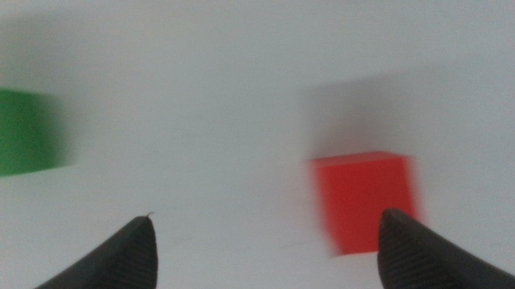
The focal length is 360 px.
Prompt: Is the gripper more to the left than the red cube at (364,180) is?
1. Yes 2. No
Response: 1

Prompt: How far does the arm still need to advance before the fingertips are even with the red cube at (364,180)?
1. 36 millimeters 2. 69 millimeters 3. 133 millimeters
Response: 2

